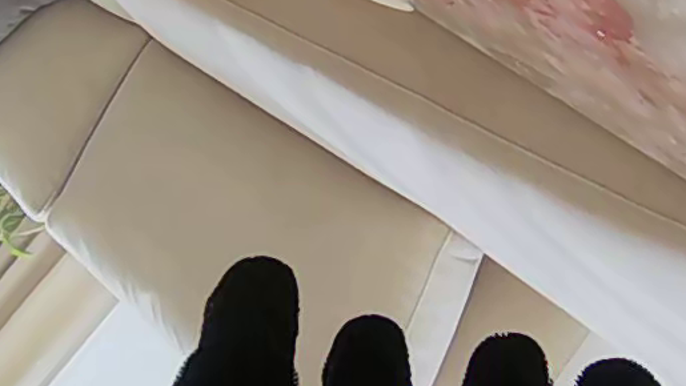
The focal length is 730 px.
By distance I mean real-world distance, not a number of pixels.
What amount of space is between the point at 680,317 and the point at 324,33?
351 millimetres

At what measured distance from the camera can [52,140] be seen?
717 millimetres

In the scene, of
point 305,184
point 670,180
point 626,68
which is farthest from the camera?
point 305,184

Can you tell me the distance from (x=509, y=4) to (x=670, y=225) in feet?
0.653

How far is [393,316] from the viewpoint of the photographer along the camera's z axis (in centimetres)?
56.4

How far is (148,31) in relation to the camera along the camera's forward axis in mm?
723

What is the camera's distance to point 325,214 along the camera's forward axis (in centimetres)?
61.1

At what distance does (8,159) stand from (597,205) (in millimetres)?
557

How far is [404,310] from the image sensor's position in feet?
1.849

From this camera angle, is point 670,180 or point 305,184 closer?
point 670,180

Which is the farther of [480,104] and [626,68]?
[480,104]

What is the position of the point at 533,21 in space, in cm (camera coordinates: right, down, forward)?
(11.8, -10.6, 45.8)

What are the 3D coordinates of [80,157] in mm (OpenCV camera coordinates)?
(-255, -34, 699)

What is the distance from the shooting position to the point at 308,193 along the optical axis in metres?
0.623

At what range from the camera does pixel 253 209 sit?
0.631m

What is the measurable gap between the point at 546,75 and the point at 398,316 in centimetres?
21.0

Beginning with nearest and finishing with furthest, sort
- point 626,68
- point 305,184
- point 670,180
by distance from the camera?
point 626,68, point 670,180, point 305,184

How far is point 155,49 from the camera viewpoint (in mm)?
729

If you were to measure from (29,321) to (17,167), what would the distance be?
15.8 centimetres

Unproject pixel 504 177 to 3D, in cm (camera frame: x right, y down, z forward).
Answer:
(12.1, -1.1, 55.4)

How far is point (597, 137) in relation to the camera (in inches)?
21.57

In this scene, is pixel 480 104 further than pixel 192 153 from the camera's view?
No

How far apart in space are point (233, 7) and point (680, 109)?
391 mm
